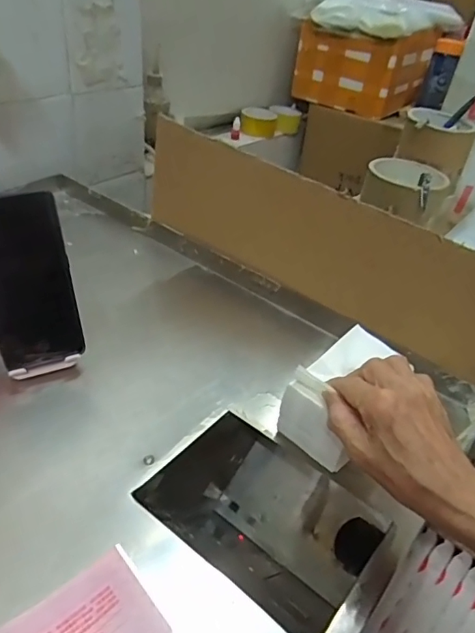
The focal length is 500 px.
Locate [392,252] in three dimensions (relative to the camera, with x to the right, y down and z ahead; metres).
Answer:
(0.157, -0.065, 0.512)

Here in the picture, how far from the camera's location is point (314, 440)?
1.424ft

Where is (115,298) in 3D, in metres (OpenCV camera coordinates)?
(-0.150, -0.022, 0.620)

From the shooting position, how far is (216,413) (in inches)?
19.13

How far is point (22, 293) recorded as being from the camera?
474mm

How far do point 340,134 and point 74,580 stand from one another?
117.8 centimetres

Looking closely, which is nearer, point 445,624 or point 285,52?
point 445,624

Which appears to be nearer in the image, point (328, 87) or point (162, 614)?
point (162, 614)

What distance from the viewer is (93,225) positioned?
2.467 feet

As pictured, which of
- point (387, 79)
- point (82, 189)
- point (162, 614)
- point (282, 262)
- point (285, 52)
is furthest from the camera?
point (285, 52)

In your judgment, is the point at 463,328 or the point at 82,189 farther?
the point at 82,189

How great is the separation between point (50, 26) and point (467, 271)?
65.0cm

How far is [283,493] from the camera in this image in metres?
0.564

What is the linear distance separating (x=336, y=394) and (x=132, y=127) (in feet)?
2.304

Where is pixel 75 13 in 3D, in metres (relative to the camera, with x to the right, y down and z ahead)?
(-0.236, -0.442, 0.735)

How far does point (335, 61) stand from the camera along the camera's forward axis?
118.1 cm

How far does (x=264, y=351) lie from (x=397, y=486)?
25.5 centimetres

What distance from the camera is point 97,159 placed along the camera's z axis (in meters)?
0.875

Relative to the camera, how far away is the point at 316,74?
1.221 m

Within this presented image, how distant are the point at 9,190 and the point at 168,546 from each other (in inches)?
23.76

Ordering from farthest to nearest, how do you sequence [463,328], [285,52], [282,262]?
[285,52], [282,262], [463,328]

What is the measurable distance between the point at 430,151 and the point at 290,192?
224mm

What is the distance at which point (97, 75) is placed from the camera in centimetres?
80.5
